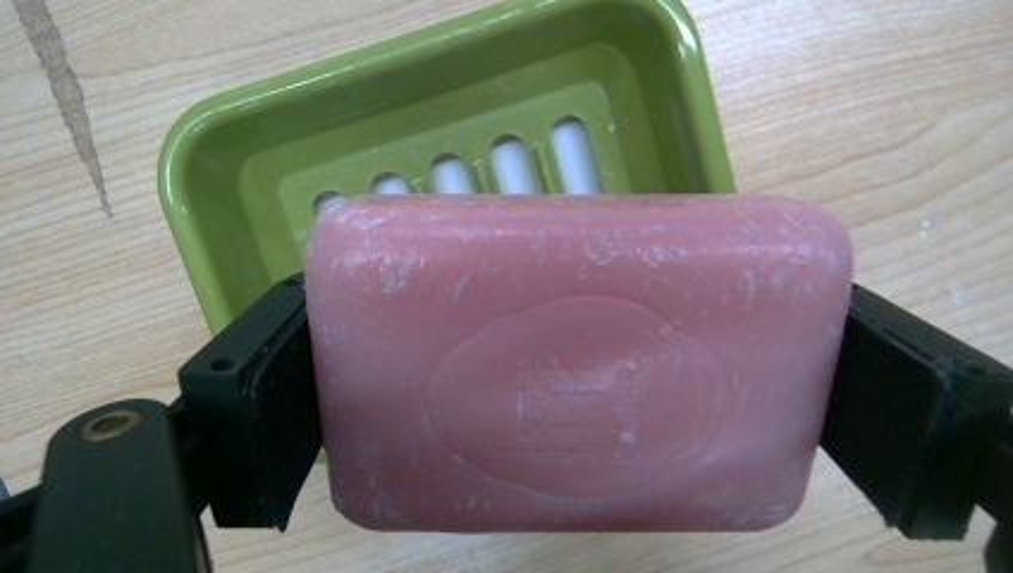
Relative to where the pink soap bar located at [574, 344] is in the frame, is the green soap dish located at [529, 65] up or down? Return JSON.
=> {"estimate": "up"}
Which is it for the green soap dish located at [529, 65] to reach the pink soap bar located at [574, 344]: farther from the camera, or closer to it? Return JSON.
=> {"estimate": "closer"}
Suppose the fingers open to 0.1 metres. Is the pink soap bar located at [574, 344] narrow enough to slip between them? Return JSON.
=> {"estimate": true}
